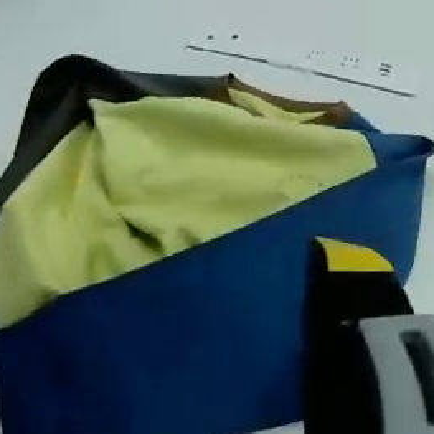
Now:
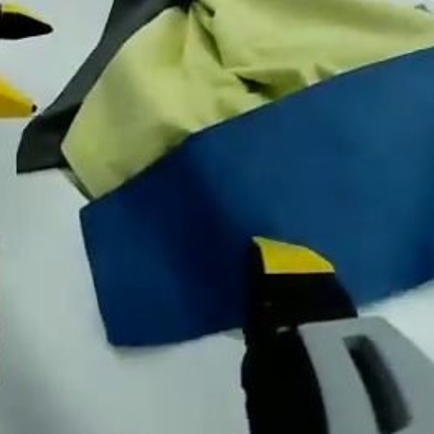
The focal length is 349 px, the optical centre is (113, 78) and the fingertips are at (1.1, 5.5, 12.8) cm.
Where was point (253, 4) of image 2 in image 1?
[147, 133]
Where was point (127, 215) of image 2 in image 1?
[25, 350]
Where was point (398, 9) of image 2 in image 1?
[305, 129]
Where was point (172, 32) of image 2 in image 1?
[71, 159]
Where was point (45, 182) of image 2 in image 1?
out of view
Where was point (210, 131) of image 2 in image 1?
[80, 293]
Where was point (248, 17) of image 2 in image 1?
[139, 149]
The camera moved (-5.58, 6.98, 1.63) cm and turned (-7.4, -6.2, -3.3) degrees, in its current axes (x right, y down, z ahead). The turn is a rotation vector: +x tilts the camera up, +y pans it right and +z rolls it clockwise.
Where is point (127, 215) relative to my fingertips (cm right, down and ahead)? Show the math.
In image 1: (25, 350)
Lens distortion: too large to triangulate
Depth ≈ 16.8 cm
Right of the camera ≈ 0.7 cm
Down from the camera ≈ 7.0 cm
From the fingertips = (right, down, depth) − fingertips = (0.7, 7.0, 16.8) − (1.1, 5.5, 12.8) = (-0.4, 1.5, 4.0) cm
Would the fingertips close on that exact spot? no
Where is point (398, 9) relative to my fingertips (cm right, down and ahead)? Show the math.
In image 1: (305, 129)
Lens distortion: too large to triangulate
Depth ≈ 18.9 cm
Right of the camera ≈ 20.9 cm
Down from the camera ≈ -5.1 cm
From the fingertips = (right, down, depth) − fingertips = (20.9, -5.1, 18.9) − (1.1, 5.5, 12.8) = (19.8, -10.6, 6.1) cm
Would the fingertips close on that exact spot? no
